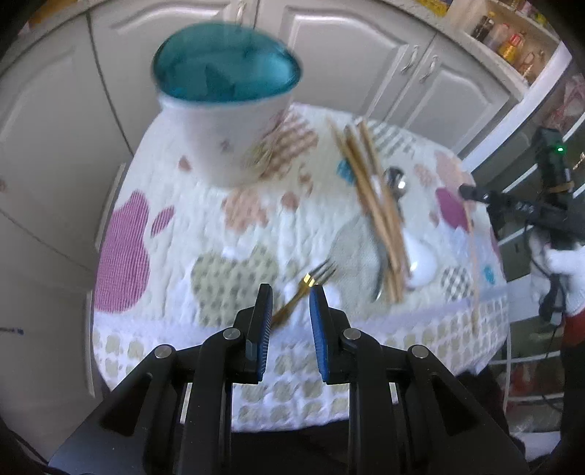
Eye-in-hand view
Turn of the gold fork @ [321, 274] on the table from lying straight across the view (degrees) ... 45°
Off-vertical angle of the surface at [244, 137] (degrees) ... 5°
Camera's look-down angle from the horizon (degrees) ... 64°
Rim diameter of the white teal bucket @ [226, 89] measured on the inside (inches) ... 4.4 inches
